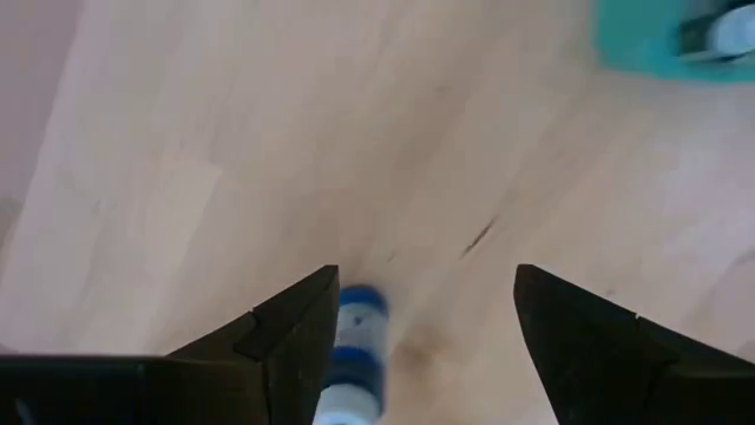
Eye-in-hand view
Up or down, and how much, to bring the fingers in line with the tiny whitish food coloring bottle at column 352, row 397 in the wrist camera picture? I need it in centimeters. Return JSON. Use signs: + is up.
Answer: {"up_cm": -6.3}
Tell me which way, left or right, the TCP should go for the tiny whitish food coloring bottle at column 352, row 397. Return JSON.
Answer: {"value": "left"}
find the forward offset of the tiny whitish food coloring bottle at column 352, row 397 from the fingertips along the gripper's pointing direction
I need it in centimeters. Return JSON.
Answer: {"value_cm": 2.1}
